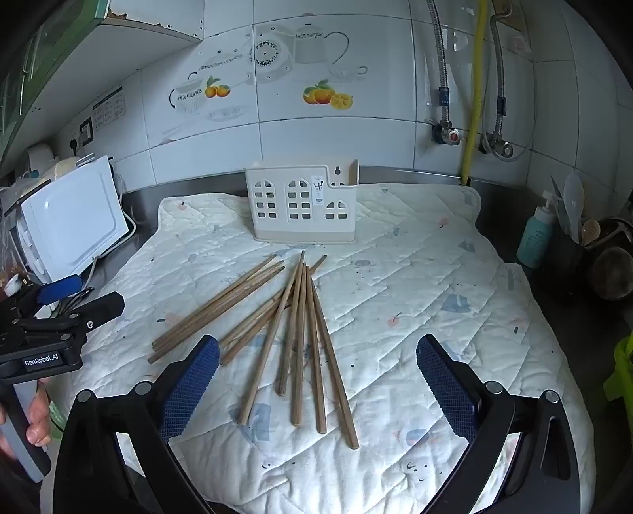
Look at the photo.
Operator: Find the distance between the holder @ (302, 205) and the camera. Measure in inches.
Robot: 15.7 in.
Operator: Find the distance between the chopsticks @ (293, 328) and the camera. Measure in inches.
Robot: 10.6 in.
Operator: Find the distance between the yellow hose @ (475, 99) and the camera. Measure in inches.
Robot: 12.6 in.
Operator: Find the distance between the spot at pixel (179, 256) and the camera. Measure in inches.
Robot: 16.6 in.
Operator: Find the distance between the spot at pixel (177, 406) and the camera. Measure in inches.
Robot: 2.5 in.
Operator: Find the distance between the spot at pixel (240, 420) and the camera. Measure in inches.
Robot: 7.1 in.
